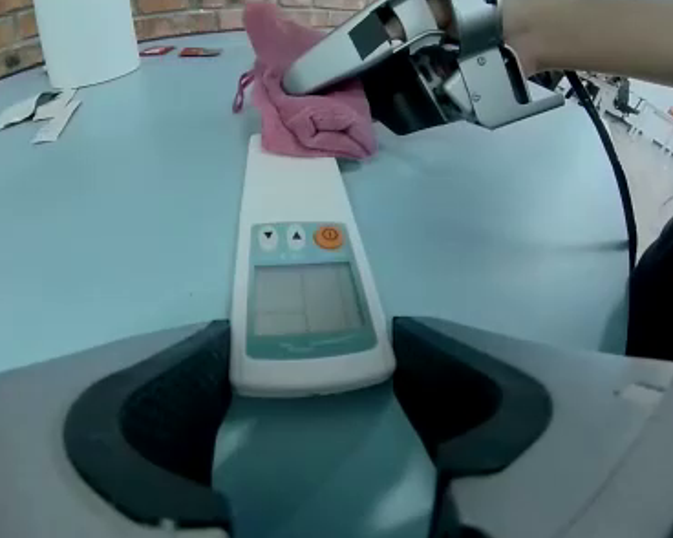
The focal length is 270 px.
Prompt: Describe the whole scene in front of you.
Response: A white remote control with a small screen and an orange power button is between the dark jaws of my gripper, above a light blue table. Another metallic gripper is pressing or holding a pink cloth at the far end of the remote. A white cylindrical object and a few small packets or strips sit further back, near a brick wall.

Prompt: Tell me how far it is between the spot at pixel column 348, row 81 and the white remote control at column 302, row 275. Answer in mm.
Response: 138

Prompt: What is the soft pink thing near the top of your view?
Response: It is a folded pink cloth, like a small towel.

Prompt: Guess how far the white remote control at column 302, row 275 is from the lens. Answer in mm.
Response: 107

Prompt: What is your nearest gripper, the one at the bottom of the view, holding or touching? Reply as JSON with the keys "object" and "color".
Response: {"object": "remote control", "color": "white"}

